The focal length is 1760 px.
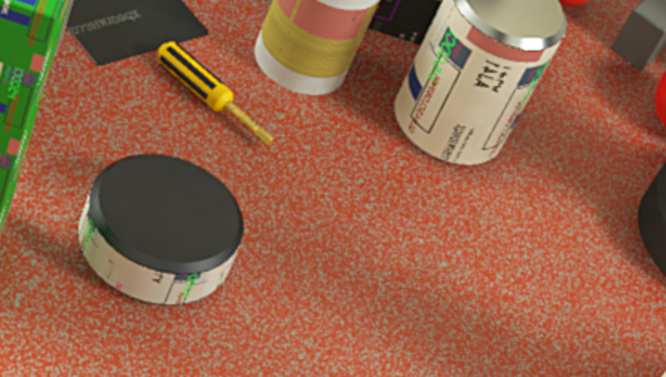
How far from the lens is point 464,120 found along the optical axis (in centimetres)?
106.6

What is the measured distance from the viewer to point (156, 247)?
926 millimetres

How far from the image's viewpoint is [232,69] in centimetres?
109.2

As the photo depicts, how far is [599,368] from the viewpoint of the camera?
101.8 cm

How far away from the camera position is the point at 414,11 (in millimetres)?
1146

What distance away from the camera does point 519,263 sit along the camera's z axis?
1.06 metres

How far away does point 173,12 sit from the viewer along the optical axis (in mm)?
1109
